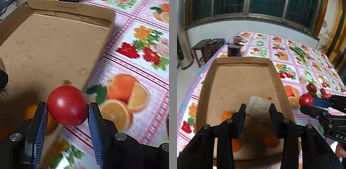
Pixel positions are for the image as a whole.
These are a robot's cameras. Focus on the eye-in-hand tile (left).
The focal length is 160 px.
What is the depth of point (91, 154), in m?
0.160
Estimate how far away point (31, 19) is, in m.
0.339
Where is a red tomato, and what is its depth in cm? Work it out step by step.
Pixel: (68, 106)
Opposite edges: (53, 90), (84, 122)
Apparent span = sqrt((84 - 53)^2 + (122 - 90)^2) = 45 px
Actual span ≈ 3.3 cm
Distance from the camera = focal length * actual span / apparent span = 160 * 3.3 / 45 = 11.7 cm
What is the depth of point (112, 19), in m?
0.249
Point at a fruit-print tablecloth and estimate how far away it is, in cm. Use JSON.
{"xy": [153, 32], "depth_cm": 25.9}
